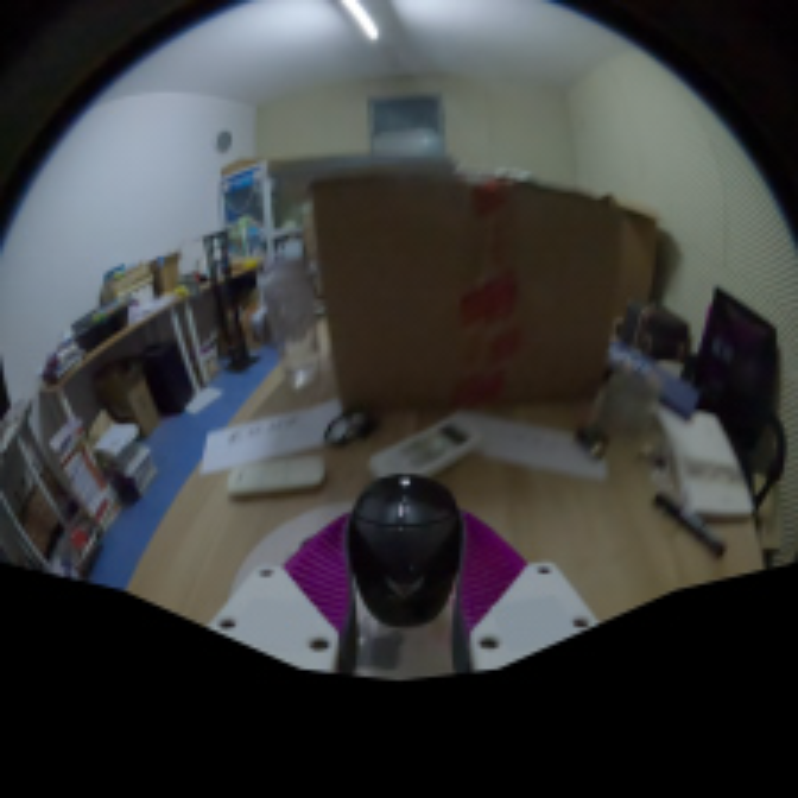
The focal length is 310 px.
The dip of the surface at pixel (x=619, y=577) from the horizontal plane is 0 degrees.
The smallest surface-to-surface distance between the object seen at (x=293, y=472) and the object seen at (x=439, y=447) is 2.2 in.
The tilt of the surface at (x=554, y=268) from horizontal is 90 degrees.
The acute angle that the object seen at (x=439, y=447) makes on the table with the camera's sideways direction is 32 degrees.
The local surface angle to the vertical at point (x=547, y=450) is 89 degrees.
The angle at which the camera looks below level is 33 degrees.
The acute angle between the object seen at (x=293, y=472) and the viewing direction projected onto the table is 80 degrees.
